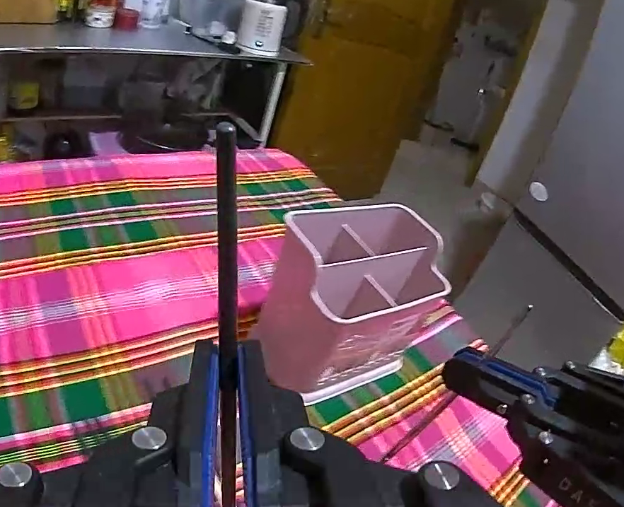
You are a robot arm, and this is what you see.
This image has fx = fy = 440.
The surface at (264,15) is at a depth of 122.1 centimeters.
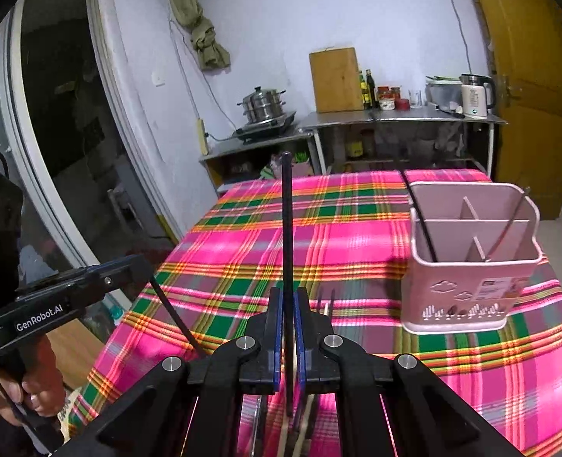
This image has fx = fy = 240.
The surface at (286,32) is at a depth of 120.4 centimeters.
